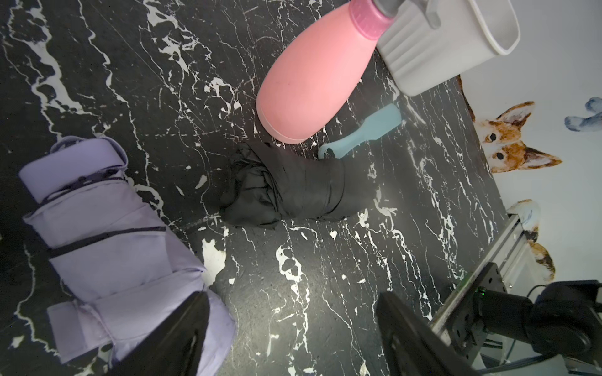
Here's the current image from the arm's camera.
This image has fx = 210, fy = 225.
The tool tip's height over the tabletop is 12.8 cm.
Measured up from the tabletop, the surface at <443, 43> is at 9.4 cm.
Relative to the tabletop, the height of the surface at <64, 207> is 4.0 cm.
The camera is 22.1 cm above the tabletop.
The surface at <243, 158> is 5.0 cm above the tabletop.
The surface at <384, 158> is 0.0 cm above the tabletop.
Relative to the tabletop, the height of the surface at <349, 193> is 5.5 cm.
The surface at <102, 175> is 2.5 cm above the tabletop.
